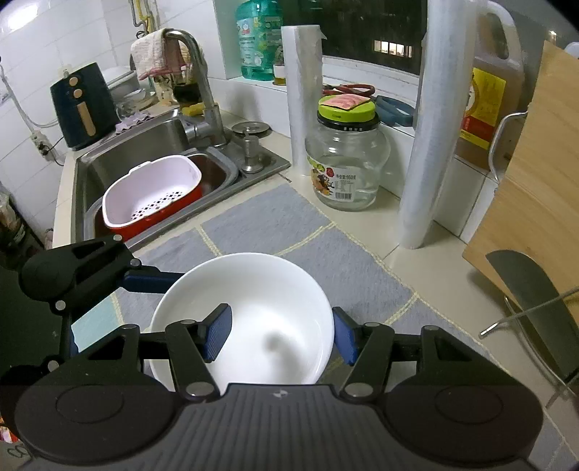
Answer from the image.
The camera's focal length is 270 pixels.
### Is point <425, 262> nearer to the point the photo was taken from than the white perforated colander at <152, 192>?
Yep.

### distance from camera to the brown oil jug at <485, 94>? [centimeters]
I'd say 19.4 cm.

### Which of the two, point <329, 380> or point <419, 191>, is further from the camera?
That's point <419, 191>.

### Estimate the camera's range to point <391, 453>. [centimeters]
Maybe 3.6 cm.

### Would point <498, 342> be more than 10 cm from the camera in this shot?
Yep.

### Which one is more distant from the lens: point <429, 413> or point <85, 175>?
That would be point <85, 175>.

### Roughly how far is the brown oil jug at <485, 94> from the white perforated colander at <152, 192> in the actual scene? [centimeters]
roughly 60.8 cm

